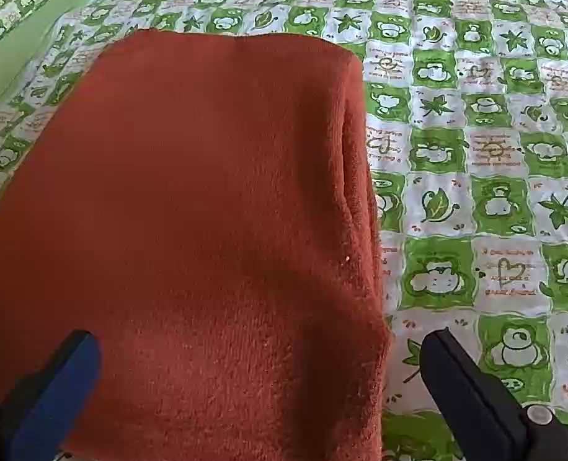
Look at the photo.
Need the farther of the surface at (505, 204) and the surface at (370, 352) from the camera.
The surface at (505, 204)
Need the farther of the surface at (126, 217) and the surface at (204, 22) from the camera.
The surface at (204, 22)
Need the farther of the surface at (390, 23) and the surface at (470, 372) from the camera.
The surface at (390, 23)
how far apart the surface at (370, 352) and the surface at (204, 22)
0.360 m
Tell me how far into the scene the surface at (4, 174) sits, measured from the camera.
0.274 m
What is the true 3D distance from the surface at (505, 204) to the surface at (390, 23)?
0.212 m
Calculate the distance from the surface at (126, 217) to the surface at (4, 174).
0.204 m
